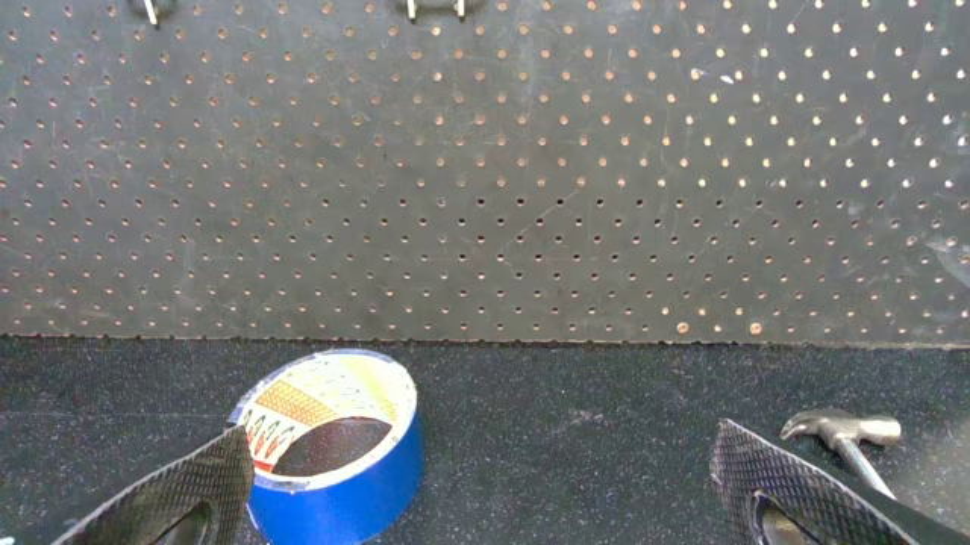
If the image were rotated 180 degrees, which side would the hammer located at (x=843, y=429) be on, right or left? left
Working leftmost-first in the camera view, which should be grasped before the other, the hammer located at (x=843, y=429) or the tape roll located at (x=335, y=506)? the tape roll
